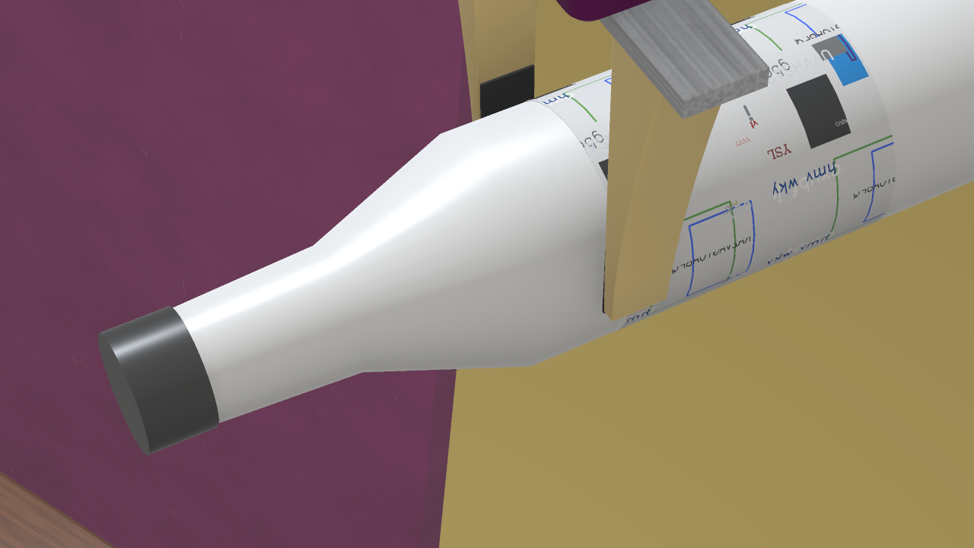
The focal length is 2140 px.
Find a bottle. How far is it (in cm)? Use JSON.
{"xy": [535, 221], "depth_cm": 48.7}
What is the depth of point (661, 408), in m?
1.739
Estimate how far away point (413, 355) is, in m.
0.495
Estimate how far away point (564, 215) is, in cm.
48.9
